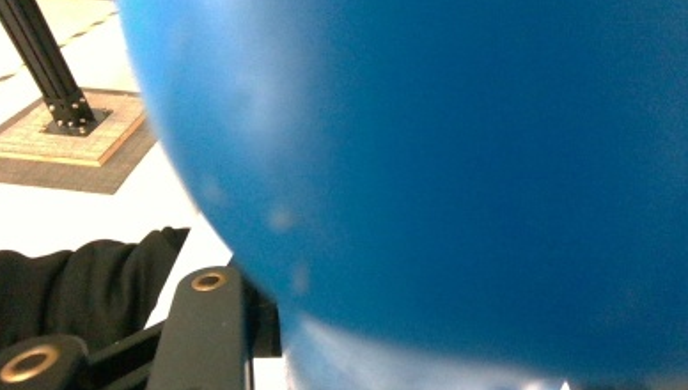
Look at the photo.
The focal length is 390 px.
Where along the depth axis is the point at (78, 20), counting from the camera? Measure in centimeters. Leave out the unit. 247.1
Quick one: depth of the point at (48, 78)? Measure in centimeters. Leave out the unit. 134.9
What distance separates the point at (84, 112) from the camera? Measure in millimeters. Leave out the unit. 1485
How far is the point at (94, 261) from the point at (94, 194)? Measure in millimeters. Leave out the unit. 1109
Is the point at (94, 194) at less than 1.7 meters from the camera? Yes.
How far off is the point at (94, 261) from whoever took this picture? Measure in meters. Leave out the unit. 0.328
